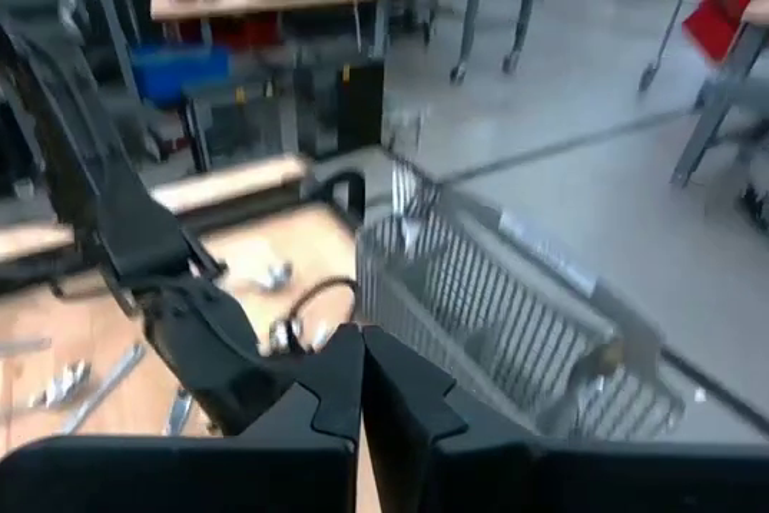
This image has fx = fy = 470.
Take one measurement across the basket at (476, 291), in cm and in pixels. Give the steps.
True size ≈ 31.1 cm
Opposite edges: (375, 222), (670, 427)
Apparent size = √((670 − 375)² + (427 − 222)²) = 359 px
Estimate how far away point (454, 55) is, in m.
4.130
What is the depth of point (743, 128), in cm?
224.0
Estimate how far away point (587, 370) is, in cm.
35.2
